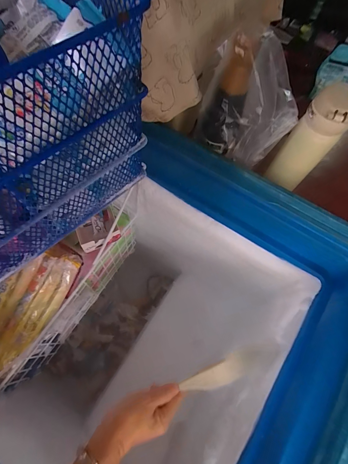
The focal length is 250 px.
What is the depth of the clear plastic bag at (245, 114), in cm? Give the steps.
Endpoints: (263, 32), (263, 158)
True size ≈ 19.4 cm
Size in pixels = 158 - 32 = 126 px
Depth = focal length × true size / size in pixels = 250 × 19.4 / 126 = 38.5 cm
